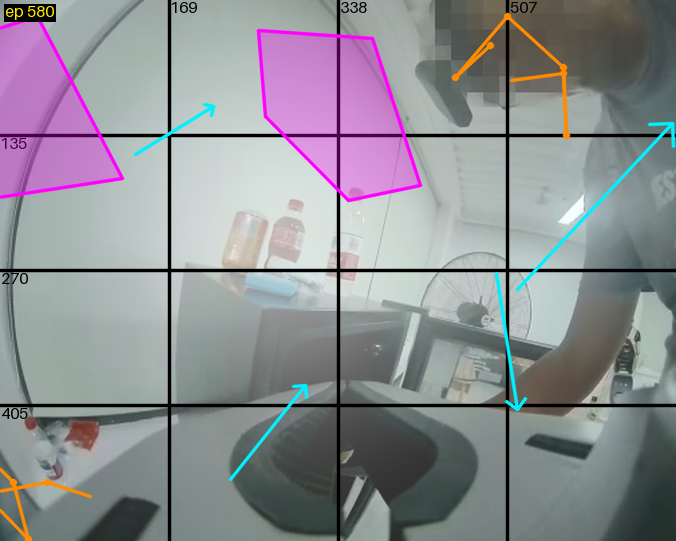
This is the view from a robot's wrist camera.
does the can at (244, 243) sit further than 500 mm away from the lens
no
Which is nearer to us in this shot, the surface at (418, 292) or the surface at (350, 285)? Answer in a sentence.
The surface at (350, 285) is closer to the camera.
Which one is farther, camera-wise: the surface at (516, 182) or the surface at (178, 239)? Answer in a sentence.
My answer is the surface at (516, 182).
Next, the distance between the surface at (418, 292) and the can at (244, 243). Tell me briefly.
About 2822 mm.
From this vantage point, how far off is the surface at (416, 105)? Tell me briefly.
Close to 1406 mm.
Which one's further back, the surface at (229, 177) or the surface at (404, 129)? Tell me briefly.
The surface at (404, 129), by depth.
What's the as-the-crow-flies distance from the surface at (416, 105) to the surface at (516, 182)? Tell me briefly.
Best guess: 1953 mm.
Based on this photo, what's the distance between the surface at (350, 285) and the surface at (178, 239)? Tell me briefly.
Approximately 541 mm.
